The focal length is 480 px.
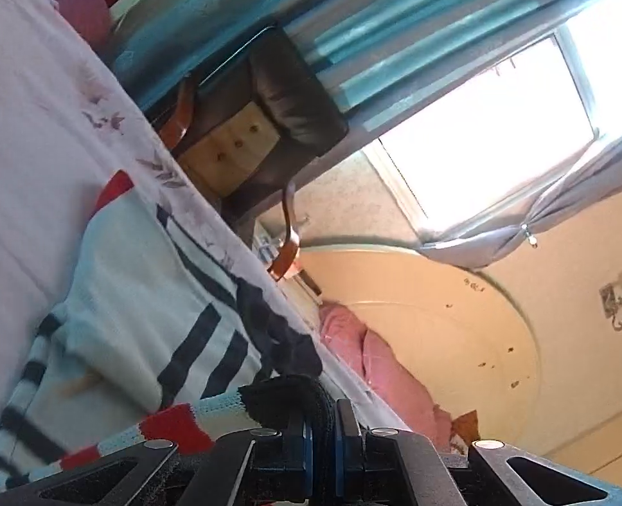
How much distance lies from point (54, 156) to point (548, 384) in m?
2.713

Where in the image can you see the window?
[515, 107]

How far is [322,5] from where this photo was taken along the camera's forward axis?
1383mm

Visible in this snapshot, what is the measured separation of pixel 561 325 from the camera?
219.9 centimetres

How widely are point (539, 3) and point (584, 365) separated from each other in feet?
6.394

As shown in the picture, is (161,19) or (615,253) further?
(615,253)

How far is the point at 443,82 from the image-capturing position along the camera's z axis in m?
1.531

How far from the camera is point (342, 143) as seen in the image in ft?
5.269

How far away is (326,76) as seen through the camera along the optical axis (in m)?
1.506

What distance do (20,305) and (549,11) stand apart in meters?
1.783

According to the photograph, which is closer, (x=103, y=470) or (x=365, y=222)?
(x=103, y=470)

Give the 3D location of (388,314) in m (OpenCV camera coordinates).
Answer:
(0.334, 0.262, 2.063)

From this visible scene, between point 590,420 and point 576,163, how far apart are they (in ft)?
6.174

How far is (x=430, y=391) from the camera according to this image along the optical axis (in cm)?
229.7

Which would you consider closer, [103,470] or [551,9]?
[103,470]

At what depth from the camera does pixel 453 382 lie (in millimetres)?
2278

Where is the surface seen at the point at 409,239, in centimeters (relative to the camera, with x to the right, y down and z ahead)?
(40.5, -5.8, 197.1)

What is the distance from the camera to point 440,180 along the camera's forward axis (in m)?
1.858
